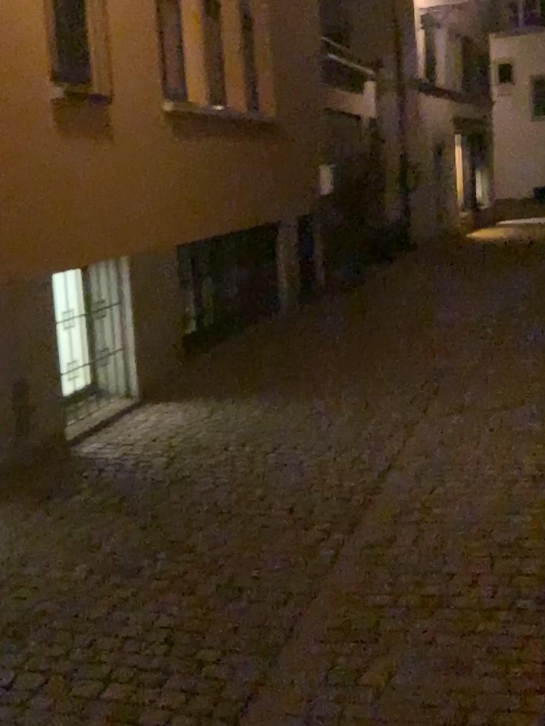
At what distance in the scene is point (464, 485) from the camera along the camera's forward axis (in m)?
5.12

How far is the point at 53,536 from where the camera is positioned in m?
4.83

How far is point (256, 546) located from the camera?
4.62 m

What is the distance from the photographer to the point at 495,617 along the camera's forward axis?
3.74 m

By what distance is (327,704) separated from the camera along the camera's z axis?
10.7ft

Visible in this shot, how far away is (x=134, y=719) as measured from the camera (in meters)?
3.22
